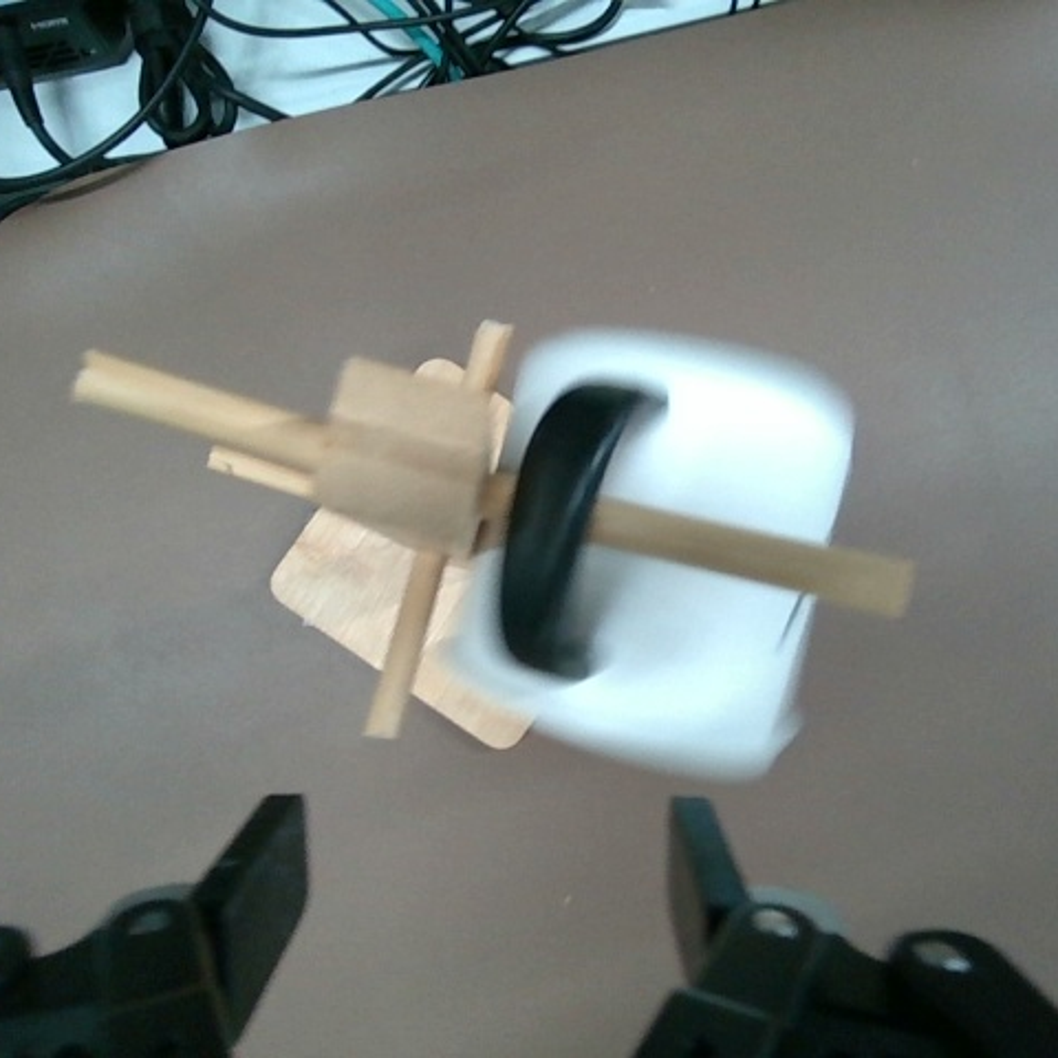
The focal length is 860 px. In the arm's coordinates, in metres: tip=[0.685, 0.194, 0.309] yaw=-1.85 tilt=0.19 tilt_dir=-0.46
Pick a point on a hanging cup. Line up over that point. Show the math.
Hanging cup: pixel (688, 651)
Where the gripper would land: (504, 709)
Gap right in the picture ≈ 0.044 m
Gap up in the picture ≈ 0.039 m
Picture right, in the arm's axes = (cos(yaw), sin(yaw)) = (cos(-1.85), sin(-1.85)) = (-0.276, -0.961)
Picture up, in the arm's axes = (-sin(yaw), cos(yaw)) = (0.961, -0.276)
Move = gap right · picture right + gap up · picture up = 0.044 · (-0.276, -0.961) + 0.039 · (0.961, -0.276) = (0.025, -0.053) m
New position = tip + move = (0.685, 0.194) + (0.025, -0.053) = (0.710, 0.141) m
Distance to move = √(0.025² + (-0.053)²) = 0.059 m
Lined up before moving (within 0.02 m)? 0.059 ≥ 0.02, so no
